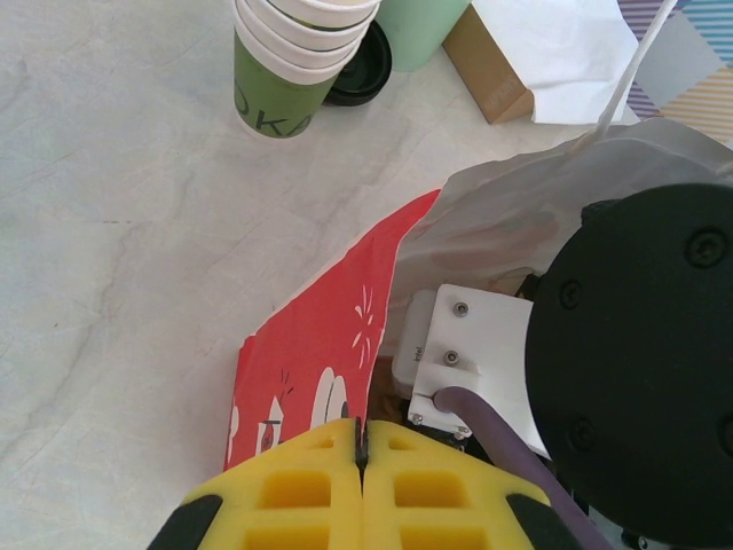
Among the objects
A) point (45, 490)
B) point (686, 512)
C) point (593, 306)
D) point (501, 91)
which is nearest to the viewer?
point (686, 512)

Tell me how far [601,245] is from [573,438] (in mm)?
39

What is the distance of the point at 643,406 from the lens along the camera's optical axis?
0.075 m

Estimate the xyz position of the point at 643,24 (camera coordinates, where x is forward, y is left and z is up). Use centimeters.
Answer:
(58.4, -37.2, 33.0)

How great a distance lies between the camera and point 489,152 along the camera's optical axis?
1.533 ft

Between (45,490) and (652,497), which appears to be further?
(45,490)

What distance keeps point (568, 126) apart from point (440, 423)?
1.606 feet

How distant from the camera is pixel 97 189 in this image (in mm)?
320

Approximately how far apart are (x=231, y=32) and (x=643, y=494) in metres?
0.443

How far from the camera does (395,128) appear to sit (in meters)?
0.432

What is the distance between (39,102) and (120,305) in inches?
6.42

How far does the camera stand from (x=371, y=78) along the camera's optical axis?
40.9 centimetres

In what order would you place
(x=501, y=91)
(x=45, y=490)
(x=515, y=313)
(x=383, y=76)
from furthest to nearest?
(x=501, y=91) → (x=383, y=76) → (x=45, y=490) → (x=515, y=313)

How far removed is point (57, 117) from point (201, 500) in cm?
36.0

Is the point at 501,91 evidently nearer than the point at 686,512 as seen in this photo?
No

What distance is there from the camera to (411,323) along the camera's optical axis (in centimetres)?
17.4

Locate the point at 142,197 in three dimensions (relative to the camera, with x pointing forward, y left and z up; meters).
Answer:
(0.330, 0.160, 0.058)

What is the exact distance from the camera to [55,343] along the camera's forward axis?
0.285m

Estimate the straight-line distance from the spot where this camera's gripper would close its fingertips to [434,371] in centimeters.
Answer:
6.9

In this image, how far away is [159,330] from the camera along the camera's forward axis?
0.309 m

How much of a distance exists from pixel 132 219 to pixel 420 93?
30.1 cm

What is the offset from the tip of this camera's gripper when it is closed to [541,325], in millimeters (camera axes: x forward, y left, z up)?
(9, -40, 24)

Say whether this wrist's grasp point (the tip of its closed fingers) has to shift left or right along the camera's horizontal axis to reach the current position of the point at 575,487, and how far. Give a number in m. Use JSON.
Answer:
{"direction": "right", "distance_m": 0.041}

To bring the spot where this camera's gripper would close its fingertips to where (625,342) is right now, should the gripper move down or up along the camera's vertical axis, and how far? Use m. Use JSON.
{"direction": "up", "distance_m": 0.023}

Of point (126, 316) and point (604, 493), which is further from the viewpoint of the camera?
point (126, 316)

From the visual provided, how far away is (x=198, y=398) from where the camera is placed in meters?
0.305

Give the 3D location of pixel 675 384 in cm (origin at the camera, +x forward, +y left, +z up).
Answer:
(7.1, -5.0, -1.7)
